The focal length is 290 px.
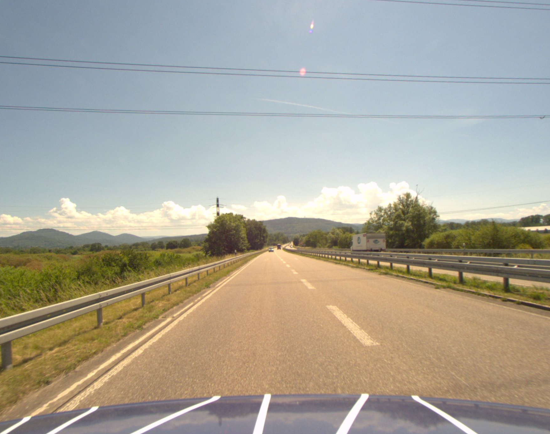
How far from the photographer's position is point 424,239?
60.0 meters

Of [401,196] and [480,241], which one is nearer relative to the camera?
[480,241]

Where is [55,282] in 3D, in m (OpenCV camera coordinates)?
(-12.63, 3.79, 15.86)

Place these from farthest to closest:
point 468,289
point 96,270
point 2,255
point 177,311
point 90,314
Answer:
point 2,255 > point 96,270 > point 468,289 > point 177,311 > point 90,314

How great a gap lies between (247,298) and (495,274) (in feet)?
23.9

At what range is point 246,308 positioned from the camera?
7.58 meters

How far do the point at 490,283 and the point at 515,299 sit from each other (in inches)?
102

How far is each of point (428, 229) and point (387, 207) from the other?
1240 centimetres

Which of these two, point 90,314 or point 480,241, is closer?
point 90,314

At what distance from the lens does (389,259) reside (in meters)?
15.7

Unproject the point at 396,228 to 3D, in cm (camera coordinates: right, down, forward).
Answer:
(2770, 287, 6677)

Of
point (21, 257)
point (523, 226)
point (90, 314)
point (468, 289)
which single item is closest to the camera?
point (90, 314)

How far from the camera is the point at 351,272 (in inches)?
662

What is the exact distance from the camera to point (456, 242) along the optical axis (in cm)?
4635

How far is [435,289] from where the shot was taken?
995cm

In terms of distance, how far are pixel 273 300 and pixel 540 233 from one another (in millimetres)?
50486

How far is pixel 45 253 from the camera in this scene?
235 feet

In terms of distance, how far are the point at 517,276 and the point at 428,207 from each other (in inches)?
2726

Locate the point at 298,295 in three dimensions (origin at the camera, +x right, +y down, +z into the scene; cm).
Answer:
(76, 263, 943)

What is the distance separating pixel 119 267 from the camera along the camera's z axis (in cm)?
2716

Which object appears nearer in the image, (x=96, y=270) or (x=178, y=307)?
(x=178, y=307)

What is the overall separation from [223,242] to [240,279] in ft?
139

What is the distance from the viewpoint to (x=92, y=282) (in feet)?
67.0
